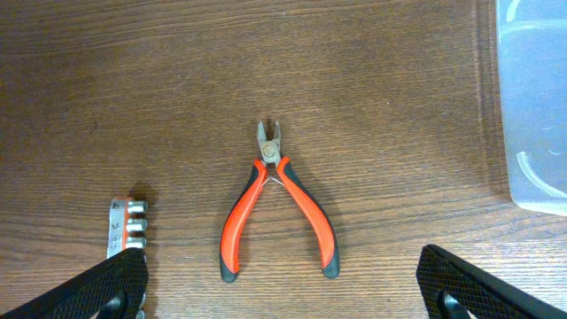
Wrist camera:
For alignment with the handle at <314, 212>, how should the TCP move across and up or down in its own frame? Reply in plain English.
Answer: The gripper should go 0.019 m right and 0.037 m down.
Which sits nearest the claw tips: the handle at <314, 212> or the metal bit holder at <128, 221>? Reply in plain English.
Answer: It's the handle.
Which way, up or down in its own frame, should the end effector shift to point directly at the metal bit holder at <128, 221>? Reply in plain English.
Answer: The gripper should go down.
